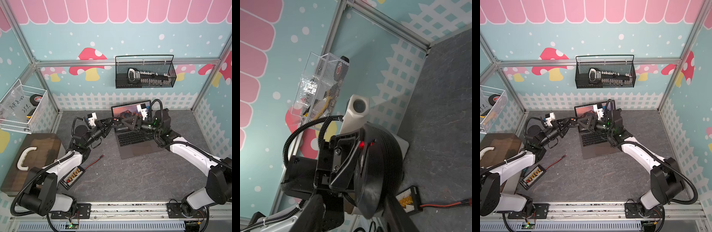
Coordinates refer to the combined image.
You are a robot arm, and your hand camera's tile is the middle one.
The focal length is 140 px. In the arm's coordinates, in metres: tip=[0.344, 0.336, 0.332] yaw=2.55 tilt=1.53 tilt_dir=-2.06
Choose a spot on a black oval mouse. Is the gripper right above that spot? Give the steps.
Black oval mouse: at (373, 160)
Spot straight below the gripper: (366, 209)
Offset right in the picture ≈ 0.025 m
Offset up in the picture ≈ 0.019 m
Picture right, in the arm's axes = (cos(yaw), sin(yaw)) = (cos(2.55), sin(2.55)) = (-0.830, 0.558)
Picture up, in the arm's axes = (-sin(yaw), cos(yaw)) = (-0.558, -0.830)
Move = offset right * picture right + offset up * picture up = 0.025 * (-0.830, 0.558) + 0.019 * (-0.558, -0.830) = (-0.031, -0.002) m
Goal = tip + move = (0.344, 0.336) + (-0.031, -0.002) = (0.313, 0.334) m
Distance to move = sqrt((-0.031)^2 + (-0.002)^2) = 0.031 m
Lined up (within 0.02 m)? 0.031 >= 0.02, so no
